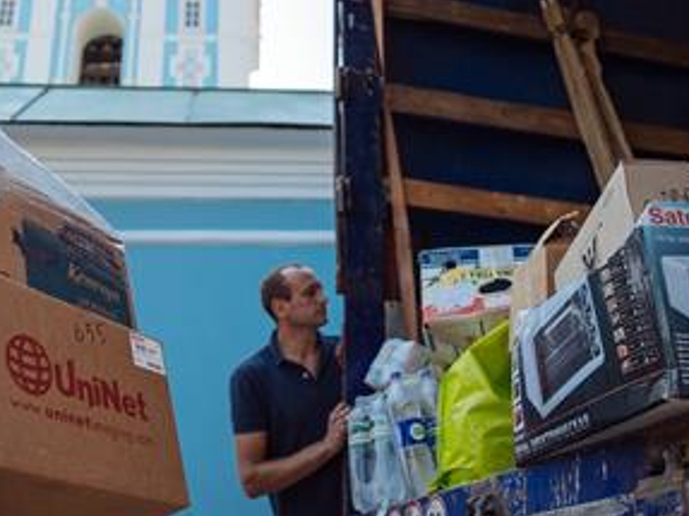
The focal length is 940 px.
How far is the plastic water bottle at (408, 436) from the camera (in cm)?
274.2
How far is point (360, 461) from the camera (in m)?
3.02
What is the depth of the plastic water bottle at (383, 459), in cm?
290.2
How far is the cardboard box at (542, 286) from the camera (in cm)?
249.6
